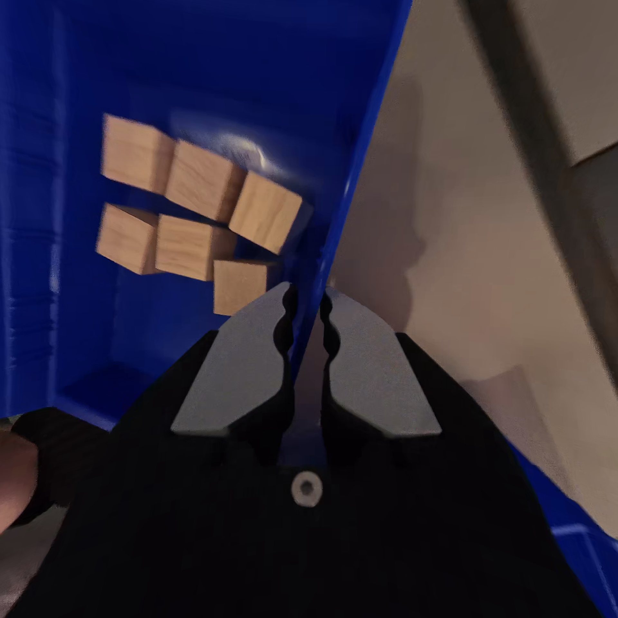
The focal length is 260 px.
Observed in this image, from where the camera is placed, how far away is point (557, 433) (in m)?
0.199

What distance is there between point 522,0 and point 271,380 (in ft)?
0.840

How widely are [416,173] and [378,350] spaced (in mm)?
155

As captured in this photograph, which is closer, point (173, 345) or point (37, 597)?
point (37, 597)

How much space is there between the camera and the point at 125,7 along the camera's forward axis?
5.36 inches

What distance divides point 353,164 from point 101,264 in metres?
0.234

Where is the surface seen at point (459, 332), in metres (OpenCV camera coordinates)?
(0.116, 0.018, 0.199)

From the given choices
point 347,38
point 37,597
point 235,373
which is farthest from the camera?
point 347,38

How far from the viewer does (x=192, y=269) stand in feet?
0.606

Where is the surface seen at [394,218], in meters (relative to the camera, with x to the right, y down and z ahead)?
(0.063, -0.067, 0.191)

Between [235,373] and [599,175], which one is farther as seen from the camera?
[599,175]

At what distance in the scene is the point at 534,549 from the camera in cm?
4.5

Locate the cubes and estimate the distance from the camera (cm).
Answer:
(200,207), 17.5 cm

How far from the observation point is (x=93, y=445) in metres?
0.268

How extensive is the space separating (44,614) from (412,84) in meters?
0.258

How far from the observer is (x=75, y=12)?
0.147 metres

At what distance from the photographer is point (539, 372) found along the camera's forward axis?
194mm

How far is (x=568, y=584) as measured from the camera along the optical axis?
0.042 meters
